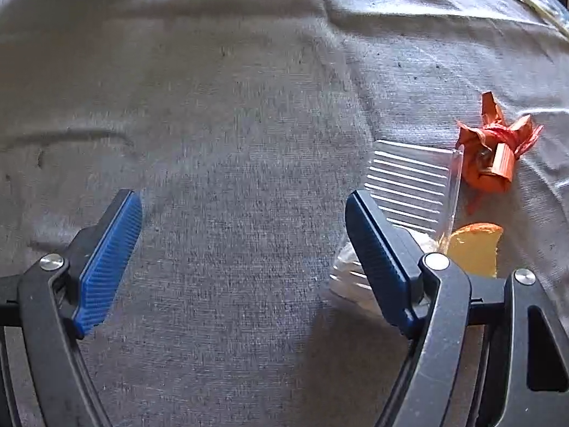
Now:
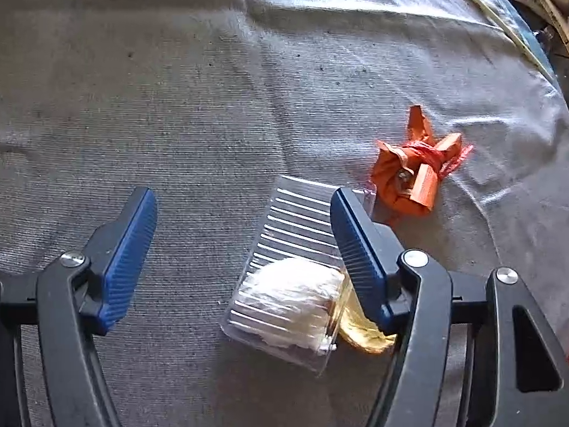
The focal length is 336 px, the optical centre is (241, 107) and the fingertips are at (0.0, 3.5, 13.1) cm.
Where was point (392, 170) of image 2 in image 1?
[472, 150]
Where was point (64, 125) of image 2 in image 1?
[160, 115]
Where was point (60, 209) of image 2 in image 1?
[157, 189]
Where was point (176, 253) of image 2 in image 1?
[274, 230]
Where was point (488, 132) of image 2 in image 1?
[555, 122]
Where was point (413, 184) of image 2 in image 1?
[493, 162]
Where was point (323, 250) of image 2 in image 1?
[418, 224]
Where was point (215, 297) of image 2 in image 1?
[312, 273]
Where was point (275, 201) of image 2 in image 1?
[368, 179]
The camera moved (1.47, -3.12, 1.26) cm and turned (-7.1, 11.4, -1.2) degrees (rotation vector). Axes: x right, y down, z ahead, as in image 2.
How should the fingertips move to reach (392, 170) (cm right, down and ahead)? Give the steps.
In image 1: (472, 150)
Lens distortion: large, but it has little effect on this depth
With the camera's turn undone = (472, 150) rotated by (7.1, -11.4, 1.2) degrees = (383, 109)
Disparity in y = 109 - 170 = -61 px
Pixels from centre = 109 - 107 = 2 px
Depth = (focal length × move down - pixels from centre × move ahead) / disparity = (336 × (-3.12) - 2 × 1.26) / (-61) = (-1048.32 - 2.52) / (-61) = -1050.84 / (-61) = 17.2 cm
Right of the camera ≈ 8.5 cm
Down from the camera ≈ 3.5 cm
Offset = (right, down, depth) - fingertips = (8.5, 3.5, 17.2) - (0.0, 3.5, 13.1) = (8.5, 0.0, 4.1) cm
Is that point where the fingertips would close? no
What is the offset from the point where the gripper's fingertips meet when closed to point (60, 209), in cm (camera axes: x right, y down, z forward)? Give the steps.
In image 1: (157, 189)
Lens distortion: too large to triangulate
Depth ≈ 14.9 cm
Right of the camera ≈ -9.3 cm
Down from the camera ≈ 5.2 cm
Offset = (right, down, depth) - fingertips = (-9.3, 5.2, 14.9) - (0.0, 3.5, 13.1) = (-9.3, 1.7, 1.8) cm
Is that point where the fingertips would close? no
